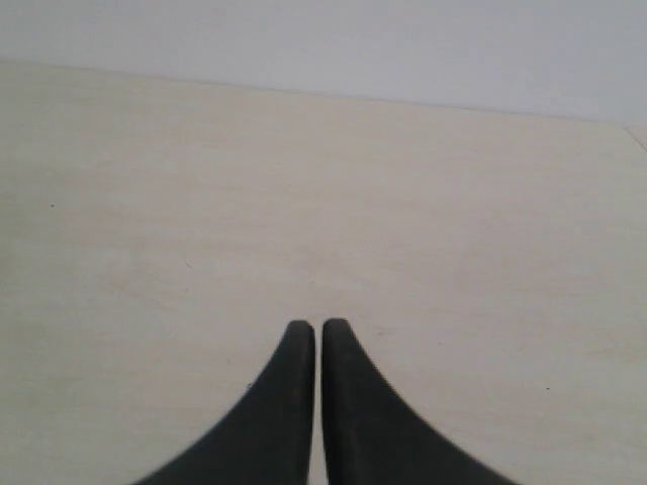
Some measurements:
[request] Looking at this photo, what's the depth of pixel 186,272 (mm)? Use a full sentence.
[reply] Along the camera's viewing axis, pixel 186,272 is 374mm out.
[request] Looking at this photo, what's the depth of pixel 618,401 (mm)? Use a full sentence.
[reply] Along the camera's viewing axis, pixel 618,401 is 315mm out.
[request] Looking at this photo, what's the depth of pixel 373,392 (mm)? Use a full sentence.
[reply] Along the camera's viewing axis, pixel 373,392 is 83mm out.
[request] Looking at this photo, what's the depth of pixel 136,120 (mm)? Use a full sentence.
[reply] Along the camera's viewing axis, pixel 136,120 is 568mm out.
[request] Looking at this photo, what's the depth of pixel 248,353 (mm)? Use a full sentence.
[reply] Along the camera's viewing axis, pixel 248,353 is 318mm out.
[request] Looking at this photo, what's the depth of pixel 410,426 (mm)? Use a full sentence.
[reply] Along the camera's viewing axis, pixel 410,426 is 73mm out.
